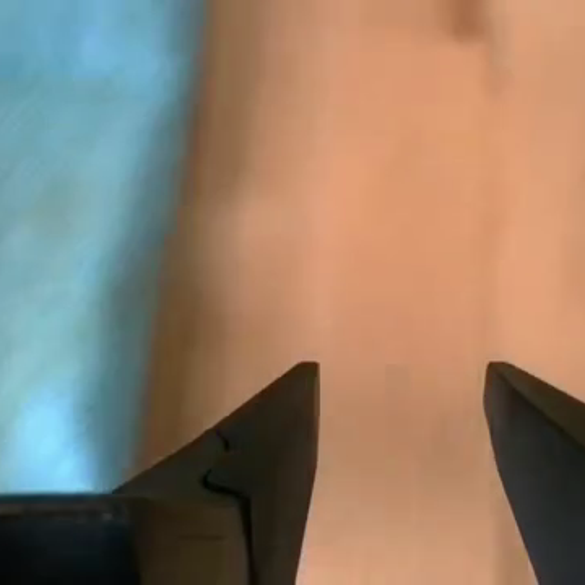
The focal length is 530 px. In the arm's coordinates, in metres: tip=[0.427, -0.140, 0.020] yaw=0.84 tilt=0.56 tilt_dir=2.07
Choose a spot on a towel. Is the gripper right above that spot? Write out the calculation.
Towel: at (4, 244)
Spot straight below the gripper: (379, 390)
Gap right in the image ≈ -0.090 m
Gap up in the image ≈ 0.033 m
Image right, in the arm's axes = (cos(yaw), sin(yaw)) = (cos(0.84), sin(0.84)) = (0.667, 0.745)
Image up, in the arm's axes = (-sin(yaw), cos(yaw)) = (-0.745, 0.667)
Move = gap right × image right + gap up × image up = -0.090 × (0.667, 0.745) + 0.033 × (-0.745, 0.667) = (-0.085, -0.045) m
Target = tip + move = (0.427, -0.140) + (-0.085, -0.045) = (0.342, -0.185) m
Distance to move = √((-0.085)² + (-0.045)²) = 0.096 m
Lined up (within 0.02 m)? 0.096 ≥ 0.02, so no
